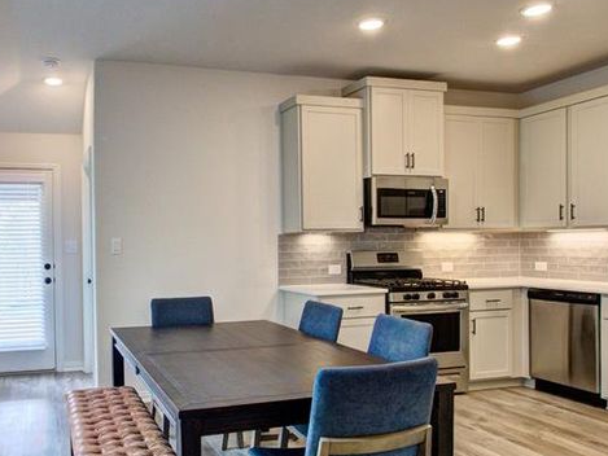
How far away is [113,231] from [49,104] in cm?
163

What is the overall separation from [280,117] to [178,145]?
914mm

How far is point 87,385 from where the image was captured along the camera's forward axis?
4.39 metres

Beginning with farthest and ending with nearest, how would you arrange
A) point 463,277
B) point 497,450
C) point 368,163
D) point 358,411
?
point 463,277 → point 368,163 → point 497,450 → point 358,411

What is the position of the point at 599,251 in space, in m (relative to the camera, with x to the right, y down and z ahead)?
(2.38, 0.22, 5.01)

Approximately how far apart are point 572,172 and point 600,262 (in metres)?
0.81

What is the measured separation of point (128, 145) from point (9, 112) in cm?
160

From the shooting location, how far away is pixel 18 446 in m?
3.00

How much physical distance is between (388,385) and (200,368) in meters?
0.78

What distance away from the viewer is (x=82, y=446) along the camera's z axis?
1.94 m

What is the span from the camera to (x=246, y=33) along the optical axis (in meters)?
3.52

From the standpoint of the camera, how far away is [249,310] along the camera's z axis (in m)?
4.23

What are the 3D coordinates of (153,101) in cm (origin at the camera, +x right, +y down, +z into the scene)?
(-115, -96, 391)

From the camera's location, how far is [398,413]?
169cm

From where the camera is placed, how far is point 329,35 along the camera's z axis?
3711 millimetres

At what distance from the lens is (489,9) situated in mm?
3539

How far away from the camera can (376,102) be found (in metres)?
4.44

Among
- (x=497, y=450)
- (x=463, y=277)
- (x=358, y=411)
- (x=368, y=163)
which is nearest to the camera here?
(x=358, y=411)

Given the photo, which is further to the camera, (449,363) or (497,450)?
(449,363)

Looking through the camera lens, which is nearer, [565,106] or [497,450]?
[497,450]

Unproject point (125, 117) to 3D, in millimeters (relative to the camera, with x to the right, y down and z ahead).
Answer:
(-1339, -825, 3791)

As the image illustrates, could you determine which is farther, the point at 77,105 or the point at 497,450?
the point at 77,105

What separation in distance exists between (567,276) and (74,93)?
4637 millimetres
